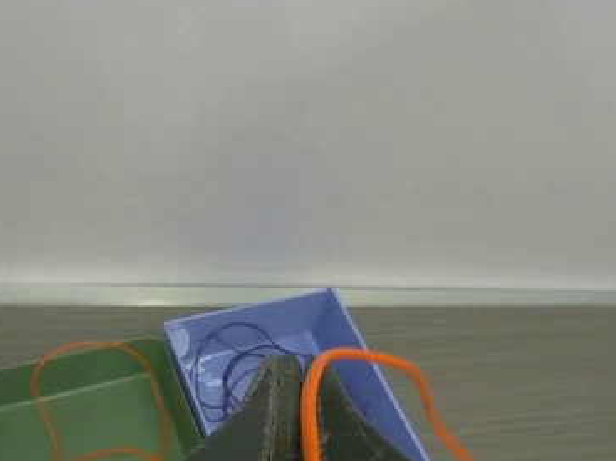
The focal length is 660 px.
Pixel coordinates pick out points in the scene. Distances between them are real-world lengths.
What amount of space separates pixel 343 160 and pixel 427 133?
3.12 inches

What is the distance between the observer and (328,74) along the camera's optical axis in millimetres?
539

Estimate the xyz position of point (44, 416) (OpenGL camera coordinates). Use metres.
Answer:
(-0.222, -0.157, -0.543)

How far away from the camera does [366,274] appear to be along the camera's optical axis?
2.444ft

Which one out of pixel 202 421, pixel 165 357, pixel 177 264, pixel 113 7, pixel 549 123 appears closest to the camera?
pixel 113 7

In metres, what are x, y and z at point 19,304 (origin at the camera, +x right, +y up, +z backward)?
(-0.272, -0.070, -0.617)

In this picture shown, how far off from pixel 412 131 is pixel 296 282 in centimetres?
22.5

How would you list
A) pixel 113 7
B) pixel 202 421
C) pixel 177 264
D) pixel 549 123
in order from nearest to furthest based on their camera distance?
pixel 113 7, pixel 202 421, pixel 549 123, pixel 177 264

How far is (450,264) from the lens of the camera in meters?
0.761

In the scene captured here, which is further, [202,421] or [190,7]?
[202,421]

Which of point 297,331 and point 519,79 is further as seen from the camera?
point 297,331

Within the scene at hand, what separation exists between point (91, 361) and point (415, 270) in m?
0.378

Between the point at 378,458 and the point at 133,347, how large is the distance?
1.661ft

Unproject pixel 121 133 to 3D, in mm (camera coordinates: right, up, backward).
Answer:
(-151, 78, -544)

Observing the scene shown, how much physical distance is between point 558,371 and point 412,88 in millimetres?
378

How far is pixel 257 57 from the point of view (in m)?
0.517

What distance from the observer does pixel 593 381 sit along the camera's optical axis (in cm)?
73.2

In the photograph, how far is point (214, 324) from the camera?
0.586m

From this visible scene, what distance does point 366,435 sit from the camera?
3.70 inches

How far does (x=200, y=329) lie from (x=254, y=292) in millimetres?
136

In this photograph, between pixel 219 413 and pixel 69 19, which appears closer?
pixel 69 19

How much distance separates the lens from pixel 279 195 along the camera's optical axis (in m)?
0.629

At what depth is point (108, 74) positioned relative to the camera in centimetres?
50.3
